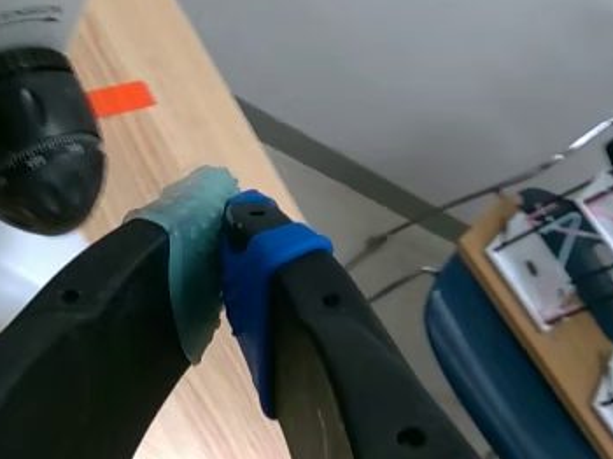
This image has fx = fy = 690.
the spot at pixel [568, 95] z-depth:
51.4 inches
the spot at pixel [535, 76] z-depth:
50.3 inches
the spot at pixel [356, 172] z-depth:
62.6 inches
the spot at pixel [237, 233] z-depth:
4.4 inches
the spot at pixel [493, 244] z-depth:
42.9 inches
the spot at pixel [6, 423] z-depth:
2.7 inches
